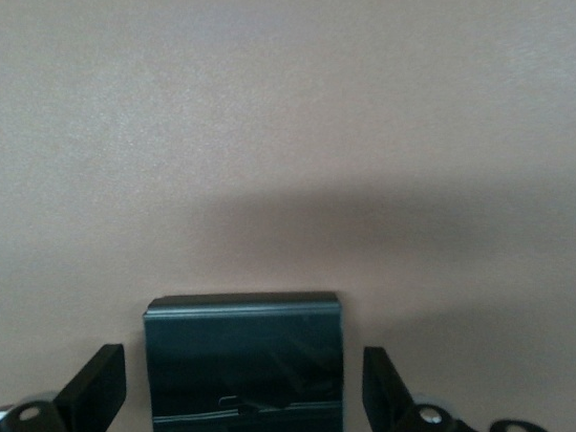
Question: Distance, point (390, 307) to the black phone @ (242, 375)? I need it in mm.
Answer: 62 millimeters

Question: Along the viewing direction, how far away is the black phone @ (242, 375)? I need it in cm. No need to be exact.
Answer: 15 centimeters

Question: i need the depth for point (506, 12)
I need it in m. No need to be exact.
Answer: 0.15 meters

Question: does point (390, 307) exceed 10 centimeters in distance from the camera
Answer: yes

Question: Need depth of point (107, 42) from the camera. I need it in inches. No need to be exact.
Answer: 6 inches

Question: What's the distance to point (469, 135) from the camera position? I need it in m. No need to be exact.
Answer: 0.15 meters

